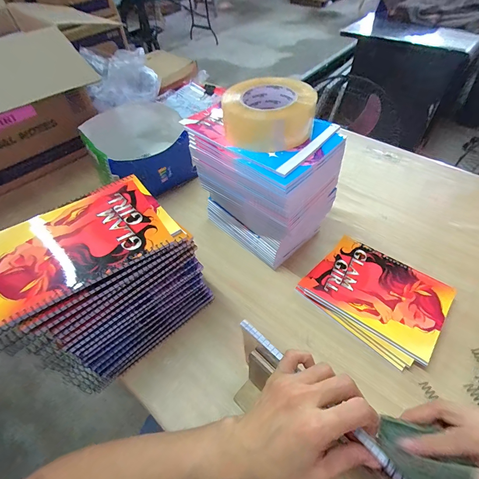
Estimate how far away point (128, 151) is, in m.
0.597
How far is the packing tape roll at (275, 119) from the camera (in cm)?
40.8
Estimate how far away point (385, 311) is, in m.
0.463
